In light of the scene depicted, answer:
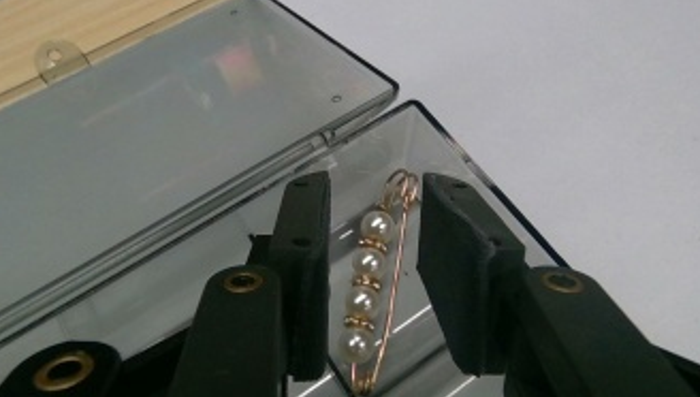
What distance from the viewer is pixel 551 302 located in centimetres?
6.7

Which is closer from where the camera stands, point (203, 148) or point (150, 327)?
point (150, 327)

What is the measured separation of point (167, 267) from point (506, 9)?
17.8 centimetres

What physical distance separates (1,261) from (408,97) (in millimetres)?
164

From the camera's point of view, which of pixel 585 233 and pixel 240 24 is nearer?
pixel 585 233

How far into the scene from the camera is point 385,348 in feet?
0.476

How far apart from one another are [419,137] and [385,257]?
43mm

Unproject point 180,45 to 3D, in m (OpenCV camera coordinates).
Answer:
(-0.075, -0.067, 0.204)

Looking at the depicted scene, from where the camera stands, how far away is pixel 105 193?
0.174m

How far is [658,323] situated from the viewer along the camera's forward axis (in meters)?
0.150

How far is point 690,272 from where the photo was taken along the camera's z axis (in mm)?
157

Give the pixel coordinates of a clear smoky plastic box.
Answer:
(472, 182)

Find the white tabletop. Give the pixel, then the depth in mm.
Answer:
[615, 90], 190 mm

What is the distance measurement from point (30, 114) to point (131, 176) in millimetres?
58

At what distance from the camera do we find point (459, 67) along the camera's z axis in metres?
0.195

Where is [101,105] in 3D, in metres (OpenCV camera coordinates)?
(-0.104, -0.039, 0.192)

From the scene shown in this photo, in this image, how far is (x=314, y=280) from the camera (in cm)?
7.9

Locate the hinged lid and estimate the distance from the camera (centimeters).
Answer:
[105,167], 17.9 centimeters

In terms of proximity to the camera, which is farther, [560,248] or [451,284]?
[560,248]

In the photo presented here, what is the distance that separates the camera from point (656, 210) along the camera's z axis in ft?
0.548
